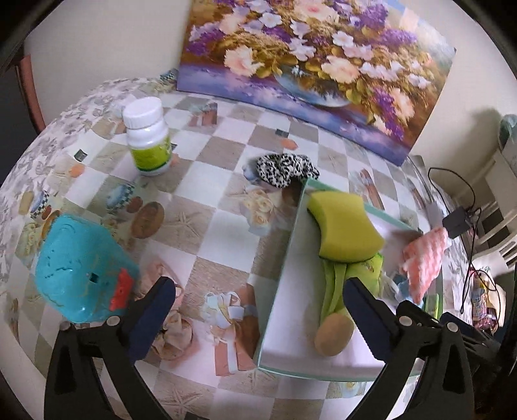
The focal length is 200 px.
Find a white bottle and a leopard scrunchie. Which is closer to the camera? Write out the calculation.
White bottle: pixel (149, 139), depth ≈ 19.4 cm
Leopard scrunchie: pixel (284, 168), depth ≈ 25.4 cm
Depths: 19.4 < 25.4
Closer to the camera: white bottle
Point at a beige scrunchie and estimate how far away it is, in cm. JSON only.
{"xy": [171, 336], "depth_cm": 14.9}
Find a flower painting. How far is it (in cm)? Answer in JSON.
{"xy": [307, 65], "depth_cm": 29.8}
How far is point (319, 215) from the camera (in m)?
0.23
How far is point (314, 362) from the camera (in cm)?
17.0
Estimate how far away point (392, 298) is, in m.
0.20
